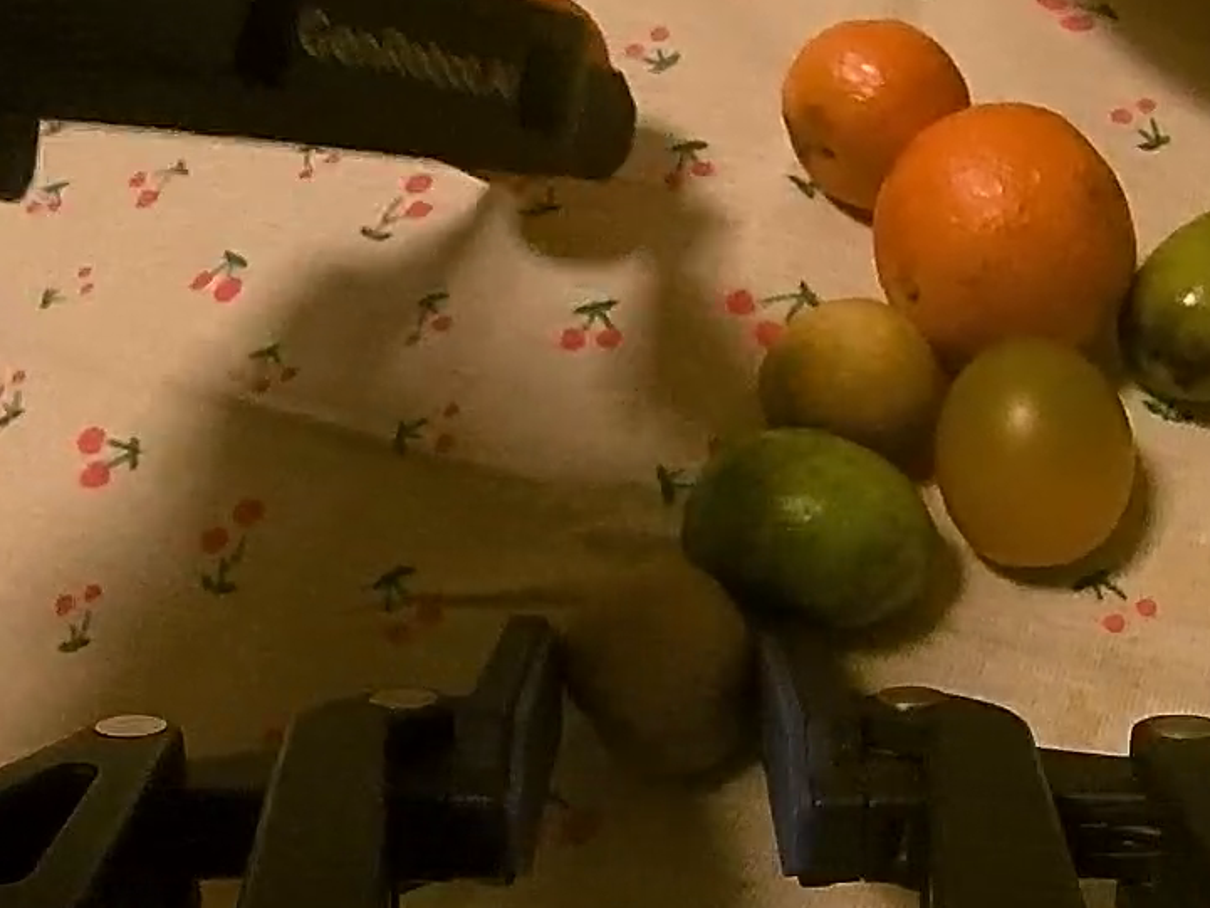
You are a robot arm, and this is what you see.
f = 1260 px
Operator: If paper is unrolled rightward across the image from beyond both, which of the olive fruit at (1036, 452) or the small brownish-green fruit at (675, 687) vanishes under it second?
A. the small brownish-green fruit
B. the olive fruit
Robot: B.
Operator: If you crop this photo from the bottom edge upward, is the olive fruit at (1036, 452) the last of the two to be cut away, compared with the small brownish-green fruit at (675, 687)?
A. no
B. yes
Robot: B.
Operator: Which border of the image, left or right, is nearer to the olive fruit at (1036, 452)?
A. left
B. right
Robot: B.
